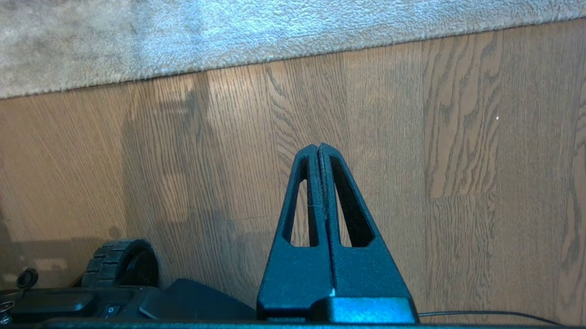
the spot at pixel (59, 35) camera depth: 18.3 inches.
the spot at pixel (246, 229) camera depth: 21.9 inches.
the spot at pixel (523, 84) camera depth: 18.6 inches.
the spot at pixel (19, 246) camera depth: 22.9 inches.
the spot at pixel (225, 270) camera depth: 22.9 inches.
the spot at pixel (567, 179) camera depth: 20.4 inches.
